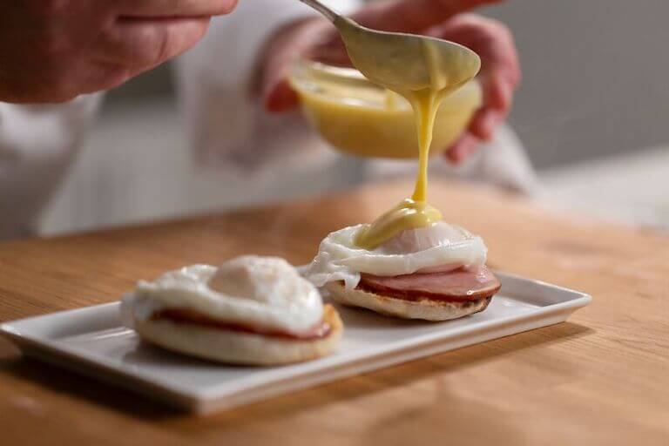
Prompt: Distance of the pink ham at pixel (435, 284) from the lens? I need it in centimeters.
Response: 78.1 centimeters

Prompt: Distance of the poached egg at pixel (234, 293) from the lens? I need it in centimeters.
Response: 70.9 centimeters

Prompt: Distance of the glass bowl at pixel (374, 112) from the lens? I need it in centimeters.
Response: 104.3 centimeters

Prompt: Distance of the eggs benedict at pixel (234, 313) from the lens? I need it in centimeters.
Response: 69.1 centimeters

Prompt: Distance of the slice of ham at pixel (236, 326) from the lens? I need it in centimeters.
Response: 69.3 centimeters

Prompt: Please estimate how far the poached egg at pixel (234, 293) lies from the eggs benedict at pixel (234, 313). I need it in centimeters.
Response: 1.9 centimeters

